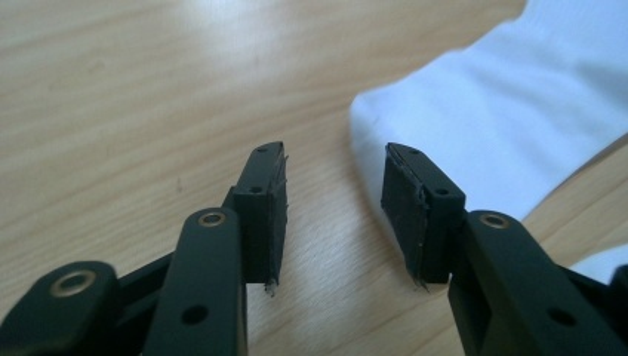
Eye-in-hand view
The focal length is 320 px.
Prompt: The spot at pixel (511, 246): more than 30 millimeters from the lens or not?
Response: Yes.

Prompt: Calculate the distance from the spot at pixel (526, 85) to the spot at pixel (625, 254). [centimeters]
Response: 8.4 centimeters.

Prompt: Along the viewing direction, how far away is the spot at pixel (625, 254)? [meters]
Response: 0.121 meters.

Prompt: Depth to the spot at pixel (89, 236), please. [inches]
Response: 4.8 inches.

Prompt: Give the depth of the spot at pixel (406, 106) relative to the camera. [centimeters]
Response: 15.4 centimeters.

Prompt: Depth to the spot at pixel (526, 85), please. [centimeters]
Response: 15.8 centimeters.

